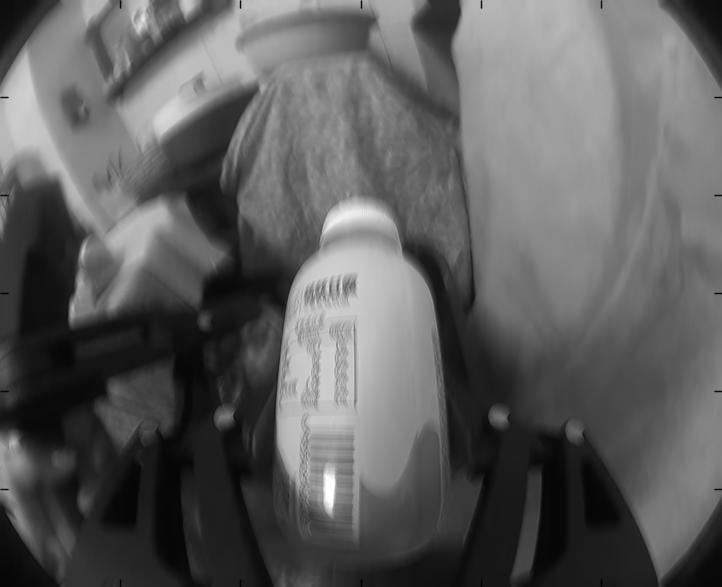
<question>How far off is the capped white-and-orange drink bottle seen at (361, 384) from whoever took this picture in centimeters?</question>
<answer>7.1 centimeters</answer>
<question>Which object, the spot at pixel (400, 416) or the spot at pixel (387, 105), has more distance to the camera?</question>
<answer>the spot at pixel (387, 105)</answer>
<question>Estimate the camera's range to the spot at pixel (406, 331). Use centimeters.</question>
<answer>8.3 centimeters</answer>
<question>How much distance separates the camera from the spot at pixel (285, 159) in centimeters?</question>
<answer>50.7 centimeters</answer>
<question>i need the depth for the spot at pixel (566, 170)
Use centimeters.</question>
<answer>11.7 centimeters</answer>
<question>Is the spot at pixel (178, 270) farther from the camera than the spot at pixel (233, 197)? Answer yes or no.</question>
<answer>no</answer>
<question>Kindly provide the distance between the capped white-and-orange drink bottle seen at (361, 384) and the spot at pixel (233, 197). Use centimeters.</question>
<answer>70.7 centimeters</answer>
